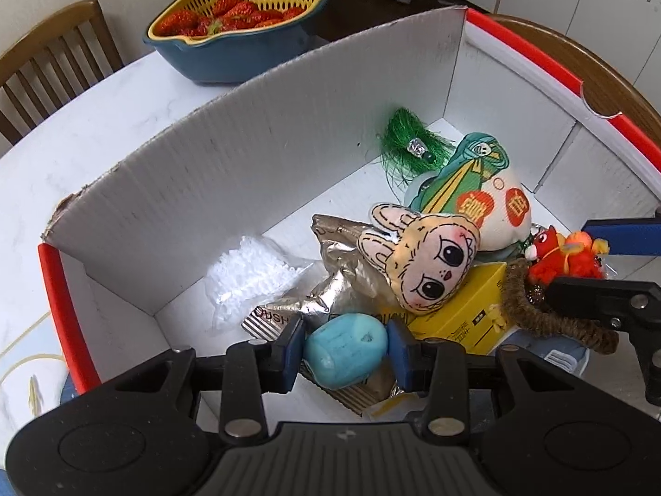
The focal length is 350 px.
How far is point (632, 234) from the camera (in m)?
0.122
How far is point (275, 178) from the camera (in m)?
0.199
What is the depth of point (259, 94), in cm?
14.9
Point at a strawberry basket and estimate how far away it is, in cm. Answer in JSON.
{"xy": [231, 56], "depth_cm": 25.0}
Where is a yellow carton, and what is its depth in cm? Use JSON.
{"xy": [471, 319], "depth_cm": 15.8}
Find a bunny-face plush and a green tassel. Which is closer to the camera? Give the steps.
Bunny-face plush: at (422, 254), depth ≈ 15.6 cm
Green tassel: at (401, 164), depth ≈ 25.2 cm
Compare the depths: 15.6 < 25.2
Closer to the camera: bunny-face plush
